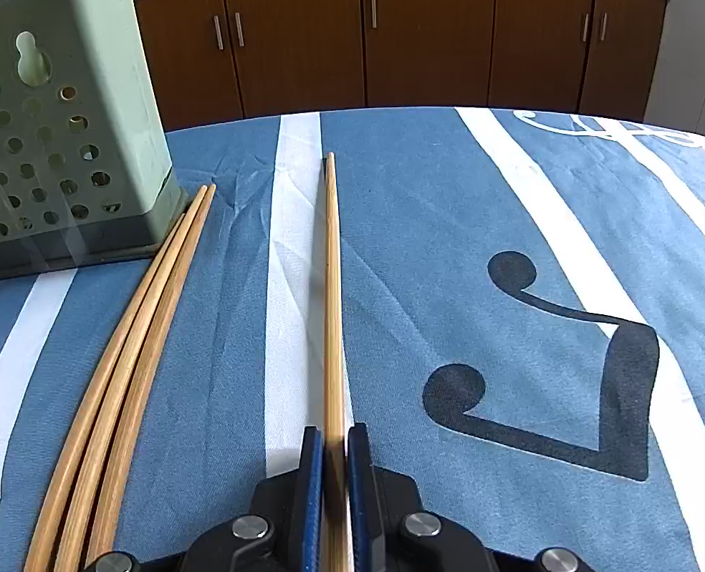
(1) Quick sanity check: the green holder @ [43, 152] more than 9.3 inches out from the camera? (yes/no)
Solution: No.
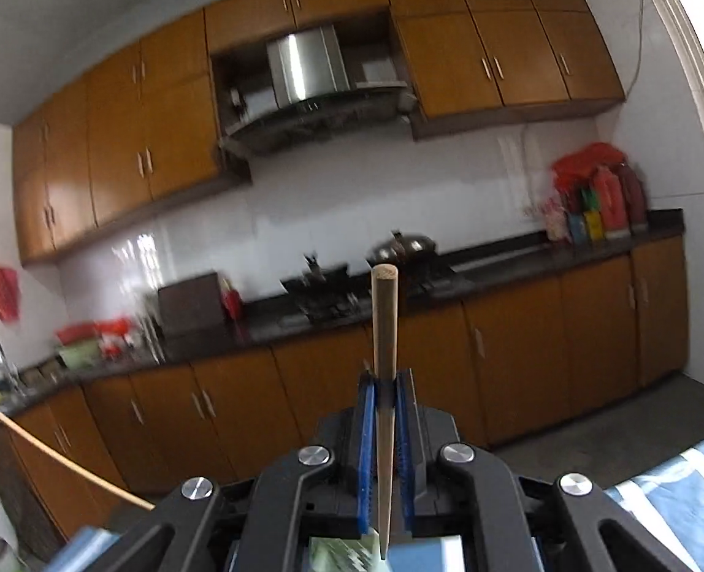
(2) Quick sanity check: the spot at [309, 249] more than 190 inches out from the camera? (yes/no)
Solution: No.
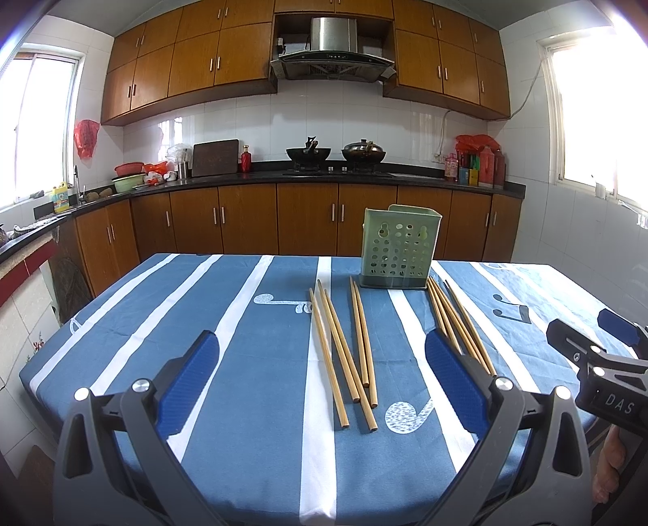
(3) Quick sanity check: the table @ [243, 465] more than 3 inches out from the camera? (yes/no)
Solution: Yes.
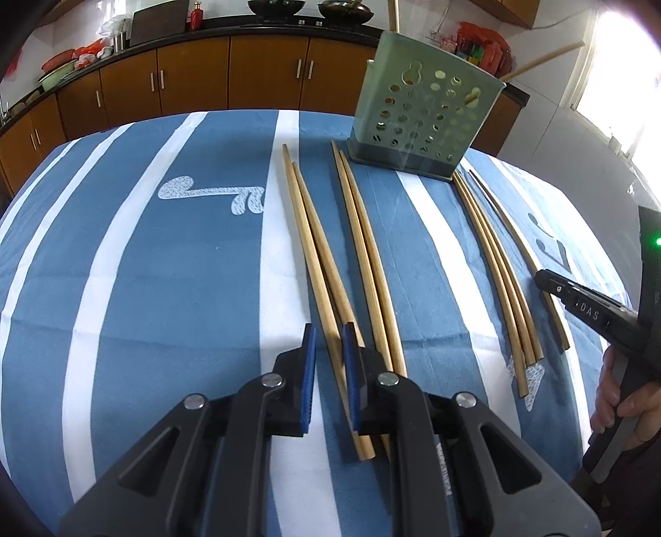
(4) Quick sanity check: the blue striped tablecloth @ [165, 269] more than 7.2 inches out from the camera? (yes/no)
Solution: No.
